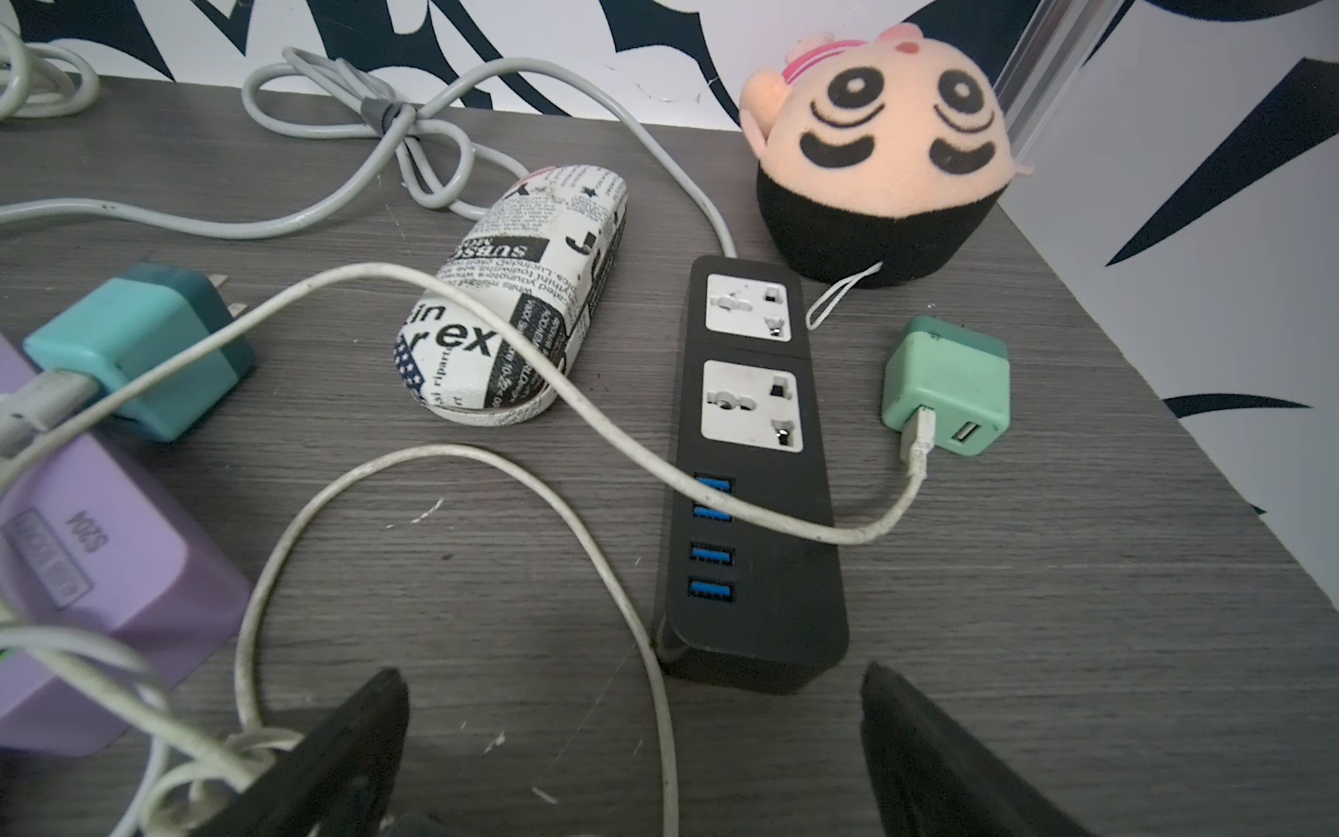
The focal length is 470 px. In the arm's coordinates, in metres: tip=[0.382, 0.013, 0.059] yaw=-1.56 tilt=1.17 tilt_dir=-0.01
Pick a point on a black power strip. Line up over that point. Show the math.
Black power strip: pixel (750, 602)
Spot straight below the gripper: (638, 732)
Error right in the image ≈ 0.028 m
Error up in the image ≈ 0.024 m
Image right, in the arm's axes = (cos(yaw), sin(yaw)) = (cos(-1.56), sin(-1.56)) = (0.011, -1.000)
Image up, in the arm's axes = (-sin(yaw), cos(yaw)) = (1.000, 0.011)
Move = error right × image right + error up × image up = 0.028 × (0.011, -1.000) + 0.024 × (1.000, 0.011) = (0.024, -0.028) m
New position = tip + move = (0.382, 0.013) + (0.024, -0.028) = (0.406, -0.015) m
Length of the move = √(0.024² + (-0.028)²) = 0.037 m
Lined up before the move (within 0.02 m)? 0.037 ≥ 0.02, so no
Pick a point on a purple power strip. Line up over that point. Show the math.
Purple power strip: pixel (109, 562)
Spot straight below the gripper: (638, 732)
Error right in the image ≈ -0.131 m
Error up in the image ≈ 0.025 m
Image right, in the arm's axes = (cos(yaw), sin(yaw)) = (cos(-1.56), sin(-1.56)) = (0.011, -1.000)
Image up, in the arm's axes = (-sin(yaw), cos(yaw)) = (1.000, 0.011)
Move = error right × image right + error up × image up = -0.131 × (0.011, -1.000) + 0.025 × (1.000, 0.011) = (0.024, 0.131) m
New position = tip + move = (0.382, 0.013) + (0.024, 0.131) = (0.406, 0.144) m
Length of the move = √(0.024² + 0.131²) = 0.133 m
Lined up before the move (within 0.02 m)? 0.133 ≥ 0.02, so no
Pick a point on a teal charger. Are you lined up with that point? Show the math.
Teal charger: pixel (150, 312)
Spot straight below the gripper: (638, 732)
Error right in the image ≈ -0.162 m
Error up in the image ≈ 0.100 m
Image right, in the arm's axes = (cos(yaw), sin(yaw)) = (cos(-1.56), sin(-1.56)) = (0.011, -1.000)
Image up, in the arm's axes = (-sin(yaw), cos(yaw)) = (1.000, 0.011)
Move = error right × image right + error up × image up = -0.162 × (0.011, -1.000) + 0.100 × (1.000, 0.011) = (0.098, 0.163) m
New position = tip + move = (0.382, 0.013) + (0.098, 0.163) = (0.480, 0.176) m
Length of the move = √(0.098² + 0.163²) = 0.190 m
Lined up (within 0.02 m)? 0.190 ≥ 0.02, so no
